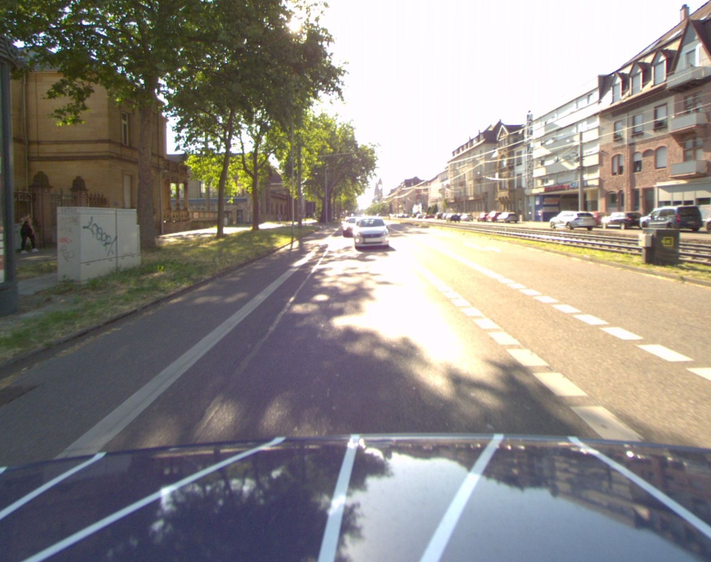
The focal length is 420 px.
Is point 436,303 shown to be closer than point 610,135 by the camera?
Yes

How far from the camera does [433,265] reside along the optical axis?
13.4 metres

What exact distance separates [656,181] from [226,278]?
39.7m

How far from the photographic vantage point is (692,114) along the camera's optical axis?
3087 centimetres

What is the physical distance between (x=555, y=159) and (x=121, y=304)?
190 ft

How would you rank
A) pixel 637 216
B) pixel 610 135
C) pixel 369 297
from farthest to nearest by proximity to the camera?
pixel 610 135, pixel 637 216, pixel 369 297

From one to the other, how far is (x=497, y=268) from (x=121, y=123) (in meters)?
23.7

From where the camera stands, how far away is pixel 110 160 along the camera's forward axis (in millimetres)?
22991

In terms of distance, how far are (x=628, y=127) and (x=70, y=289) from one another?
46508 millimetres

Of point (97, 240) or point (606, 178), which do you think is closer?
point (97, 240)

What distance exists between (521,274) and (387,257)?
20.3 feet

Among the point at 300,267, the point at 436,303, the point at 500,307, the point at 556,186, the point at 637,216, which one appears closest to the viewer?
the point at 500,307

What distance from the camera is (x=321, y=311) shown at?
766cm

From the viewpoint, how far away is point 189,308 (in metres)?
8.40

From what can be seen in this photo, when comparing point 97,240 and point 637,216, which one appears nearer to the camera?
point 97,240

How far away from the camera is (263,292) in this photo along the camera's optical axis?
9.81m

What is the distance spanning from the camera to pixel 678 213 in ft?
92.2

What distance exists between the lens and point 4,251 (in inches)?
260

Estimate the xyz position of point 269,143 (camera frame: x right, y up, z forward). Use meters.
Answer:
(-6.96, 11.17, 33.10)

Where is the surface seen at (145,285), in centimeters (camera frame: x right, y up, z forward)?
(-468, -5, 952)

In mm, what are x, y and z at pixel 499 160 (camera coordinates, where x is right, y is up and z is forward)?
(25050, 21048, 71584)

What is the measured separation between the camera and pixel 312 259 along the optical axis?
54.7ft

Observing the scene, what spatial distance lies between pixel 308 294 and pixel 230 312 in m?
1.97
